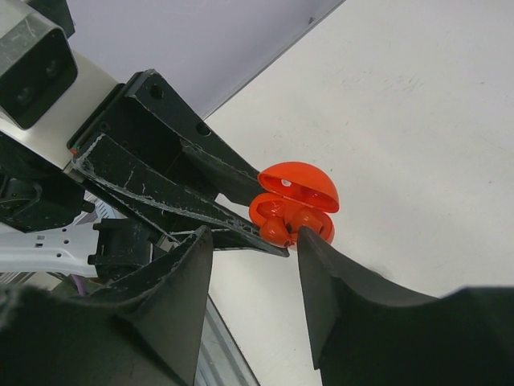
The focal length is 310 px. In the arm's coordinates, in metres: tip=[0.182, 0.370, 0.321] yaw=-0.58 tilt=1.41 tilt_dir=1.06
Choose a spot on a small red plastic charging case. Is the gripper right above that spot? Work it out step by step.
Small red plastic charging case: at (300, 196)
Spot straight below the gripper: (275, 251)
Offset right in the picture ≈ 0.018 m
Offset up in the picture ≈ 0.025 m
Picture right, in the arm's axes = (cos(yaw), sin(yaw)) = (cos(-0.58), sin(-0.58)) = (0.836, -0.548)
Picture up, in the arm's axes = (-sin(yaw), cos(yaw)) = (0.548, 0.836)
Move = offset right · picture right + offset up · picture up = 0.018 · (0.836, -0.548) + 0.025 · (0.548, 0.836) = (0.029, 0.011) m
Target = tip + move = (0.182, 0.370) + (0.029, 0.011) = (0.211, 0.381) m
Distance to move = √(0.029² + 0.011²) = 0.031 m
Lined up (within 0.02 m)? 0.031 ≥ 0.02, so no
